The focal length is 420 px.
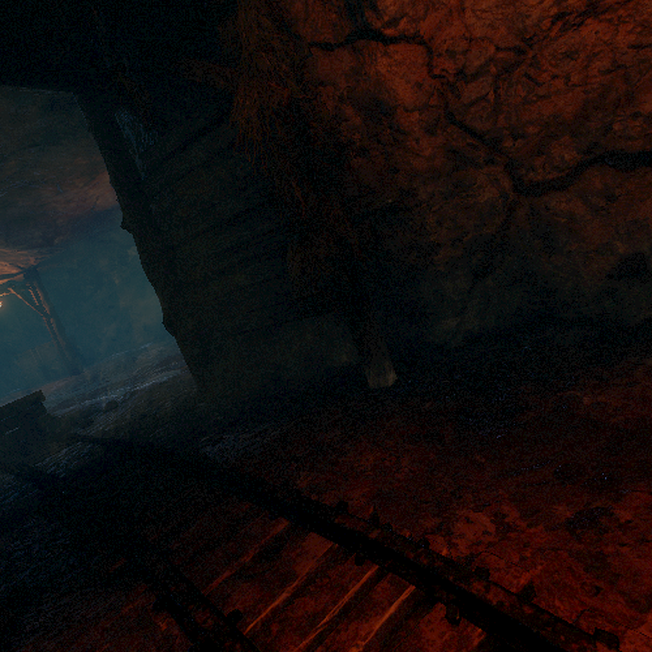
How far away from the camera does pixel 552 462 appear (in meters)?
2.35

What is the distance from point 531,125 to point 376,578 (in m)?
3.49

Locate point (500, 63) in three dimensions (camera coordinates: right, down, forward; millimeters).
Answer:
(1357, -2057, 3345)

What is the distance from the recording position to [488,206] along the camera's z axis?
3956 millimetres

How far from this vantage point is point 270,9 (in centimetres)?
353

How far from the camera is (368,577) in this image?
70.9 inches

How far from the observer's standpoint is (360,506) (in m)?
2.27

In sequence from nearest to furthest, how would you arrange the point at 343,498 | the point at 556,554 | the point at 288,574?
the point at 556,554 < the point at 288,574 < the point at 343,498

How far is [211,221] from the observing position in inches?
195

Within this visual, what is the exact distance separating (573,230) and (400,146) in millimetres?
1622

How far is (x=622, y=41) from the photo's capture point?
293 centimetres

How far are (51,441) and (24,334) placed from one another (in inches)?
816

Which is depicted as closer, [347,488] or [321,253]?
[347,488]

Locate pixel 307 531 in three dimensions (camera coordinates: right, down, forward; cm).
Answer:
(-11, 117, 237)

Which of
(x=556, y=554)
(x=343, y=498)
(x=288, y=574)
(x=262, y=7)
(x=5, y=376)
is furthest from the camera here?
(x=5, y=376)

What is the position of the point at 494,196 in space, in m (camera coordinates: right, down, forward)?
(1.53, -1.18, 3.88)

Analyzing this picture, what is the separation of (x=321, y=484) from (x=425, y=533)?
764 mm

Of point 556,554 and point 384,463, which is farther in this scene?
point 384,463

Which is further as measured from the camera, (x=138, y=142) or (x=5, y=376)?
(x=5, y=376)

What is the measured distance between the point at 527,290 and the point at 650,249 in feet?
3.26

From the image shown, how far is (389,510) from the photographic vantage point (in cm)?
235

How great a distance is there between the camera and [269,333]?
5.43 m

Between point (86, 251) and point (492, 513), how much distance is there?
20.0 metres
